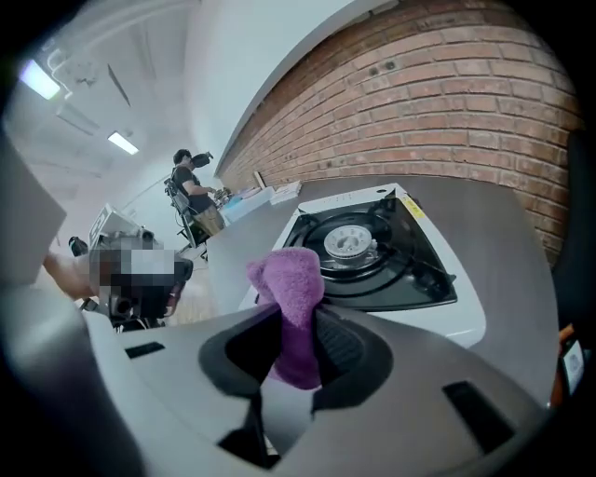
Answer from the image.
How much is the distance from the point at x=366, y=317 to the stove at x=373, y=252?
~10.6 cm

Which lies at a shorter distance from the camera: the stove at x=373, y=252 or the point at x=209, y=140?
the stove at x=373, y=252

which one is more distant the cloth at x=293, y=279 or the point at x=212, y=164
the point at x=212, y=164

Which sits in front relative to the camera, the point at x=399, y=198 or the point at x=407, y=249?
the point at x=407, y=249

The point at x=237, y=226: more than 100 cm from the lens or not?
no

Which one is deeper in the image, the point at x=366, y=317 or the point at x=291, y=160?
the point at x=291, y=160

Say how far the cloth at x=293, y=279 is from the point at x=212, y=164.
~358.6 cm

